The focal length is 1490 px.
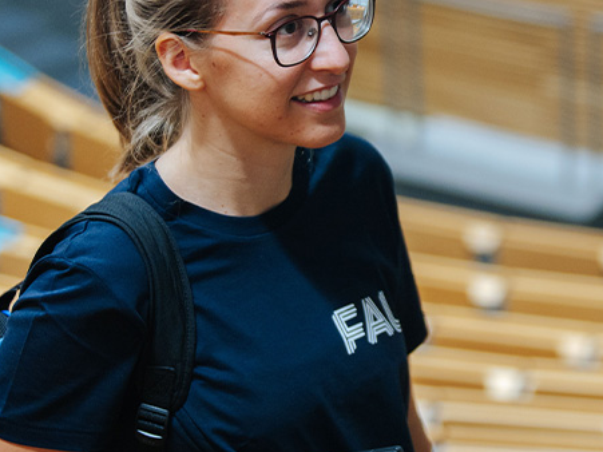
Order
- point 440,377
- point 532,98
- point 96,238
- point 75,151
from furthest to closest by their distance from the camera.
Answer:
point 532,98 > point 75,151 > point 440,377 > point 96,238

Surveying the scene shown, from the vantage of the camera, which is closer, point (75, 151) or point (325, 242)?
point (325, 242)

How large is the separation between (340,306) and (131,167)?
0.31 meters

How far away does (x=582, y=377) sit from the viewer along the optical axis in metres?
4.34

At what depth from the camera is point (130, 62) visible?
1759 mm

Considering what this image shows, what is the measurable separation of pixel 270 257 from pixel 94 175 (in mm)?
4694

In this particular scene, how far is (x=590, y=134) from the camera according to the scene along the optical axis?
7092 mm

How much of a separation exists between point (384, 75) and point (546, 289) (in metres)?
2.91

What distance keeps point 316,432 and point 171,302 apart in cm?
23

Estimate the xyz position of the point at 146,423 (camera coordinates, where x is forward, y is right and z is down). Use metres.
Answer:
(1.56, -0.16, 0.20)

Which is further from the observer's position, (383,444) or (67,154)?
(67,154)

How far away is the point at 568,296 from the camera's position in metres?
5.12

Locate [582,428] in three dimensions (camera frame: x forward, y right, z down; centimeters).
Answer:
(400, 76, 55)

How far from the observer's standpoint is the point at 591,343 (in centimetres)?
479

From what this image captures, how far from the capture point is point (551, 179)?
7299 millimetres

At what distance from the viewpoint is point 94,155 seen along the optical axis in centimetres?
627

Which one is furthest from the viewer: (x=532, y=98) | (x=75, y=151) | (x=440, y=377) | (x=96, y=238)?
(x=532, y=98)

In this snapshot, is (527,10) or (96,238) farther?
(527,10)

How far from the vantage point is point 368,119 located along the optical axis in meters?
8.16

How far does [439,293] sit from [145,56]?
11.8 ft

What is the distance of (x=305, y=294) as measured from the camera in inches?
66.1

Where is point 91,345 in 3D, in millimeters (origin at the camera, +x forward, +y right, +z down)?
(1502, -207, 119)

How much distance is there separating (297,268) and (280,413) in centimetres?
17
